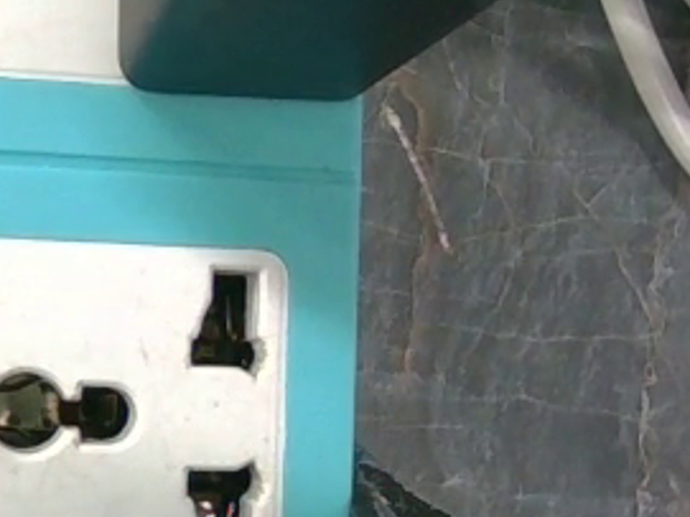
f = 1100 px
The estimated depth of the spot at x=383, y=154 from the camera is 9.6 inches.
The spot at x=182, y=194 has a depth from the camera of 4.1 inches.
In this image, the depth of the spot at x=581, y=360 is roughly 9.4 inches.
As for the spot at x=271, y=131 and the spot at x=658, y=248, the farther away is the spot at x=658, y=248.
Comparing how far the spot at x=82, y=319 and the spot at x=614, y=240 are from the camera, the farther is the spot at x=614, y=240.
